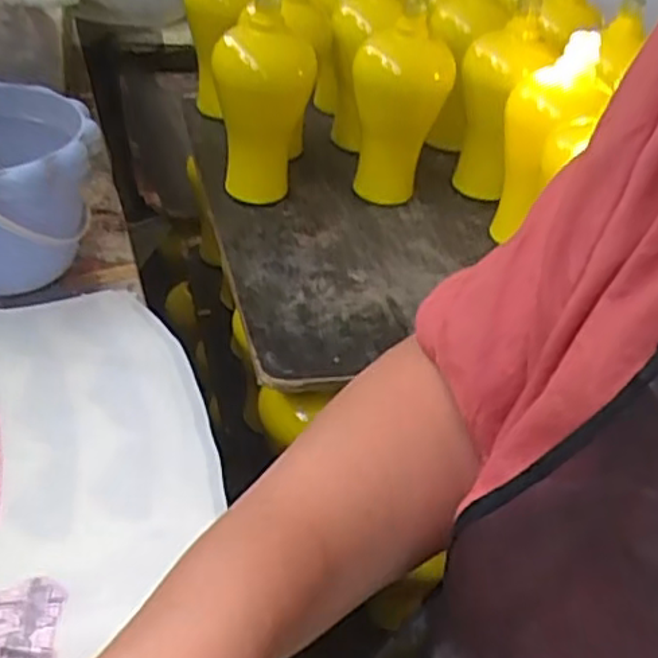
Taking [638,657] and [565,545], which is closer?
[638,657]

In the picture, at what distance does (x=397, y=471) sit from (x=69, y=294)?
364mm

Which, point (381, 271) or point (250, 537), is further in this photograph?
point (381, 271)

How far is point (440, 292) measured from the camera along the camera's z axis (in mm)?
376

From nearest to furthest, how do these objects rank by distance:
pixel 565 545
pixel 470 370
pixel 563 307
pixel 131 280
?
pixel 565 545 < pixel 563 307 < pixel 470 370 < pixel 131 280

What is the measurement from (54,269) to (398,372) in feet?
1.11

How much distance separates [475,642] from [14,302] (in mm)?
442

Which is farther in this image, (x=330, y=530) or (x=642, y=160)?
(x=330, y=530)

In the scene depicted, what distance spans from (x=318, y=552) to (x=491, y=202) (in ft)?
2.44

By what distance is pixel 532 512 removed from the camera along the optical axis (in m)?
0.25

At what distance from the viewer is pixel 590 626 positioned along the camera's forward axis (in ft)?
0.71

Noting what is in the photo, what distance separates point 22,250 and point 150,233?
68.4 cm

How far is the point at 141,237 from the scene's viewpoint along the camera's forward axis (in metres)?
1.25

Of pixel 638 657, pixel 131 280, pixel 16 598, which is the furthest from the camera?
pixel 131 280

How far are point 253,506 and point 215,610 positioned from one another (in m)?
0.06

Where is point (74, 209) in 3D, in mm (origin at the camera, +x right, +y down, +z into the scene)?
(-181, -85, 552)

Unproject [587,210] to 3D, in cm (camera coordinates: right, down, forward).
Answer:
(8.3, -3.8, 26.0)

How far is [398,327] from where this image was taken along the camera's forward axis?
0.74 m

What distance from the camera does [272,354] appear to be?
676 millimetres

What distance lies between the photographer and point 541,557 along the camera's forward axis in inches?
9.25

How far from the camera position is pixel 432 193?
1.12 m

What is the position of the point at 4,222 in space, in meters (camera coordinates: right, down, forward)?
(-0.213, -0.070, 0.506)

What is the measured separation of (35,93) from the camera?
1.954 feet
